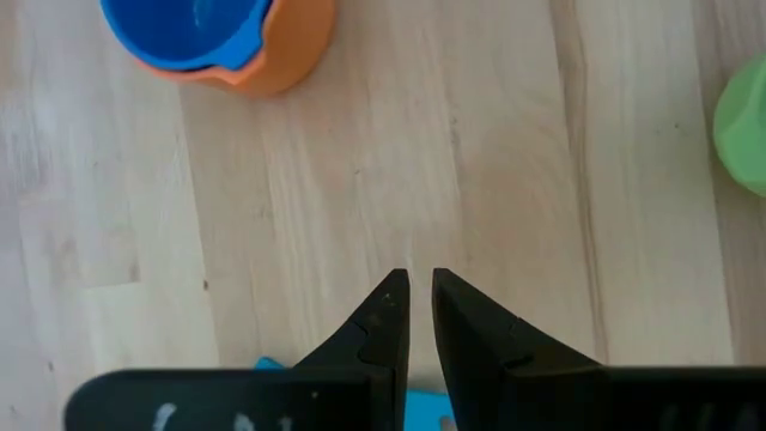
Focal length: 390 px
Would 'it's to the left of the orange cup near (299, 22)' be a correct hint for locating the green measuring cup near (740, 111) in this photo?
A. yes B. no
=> B. no
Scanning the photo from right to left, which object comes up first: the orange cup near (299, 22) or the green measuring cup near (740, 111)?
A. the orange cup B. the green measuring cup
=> B. the green measuring cup
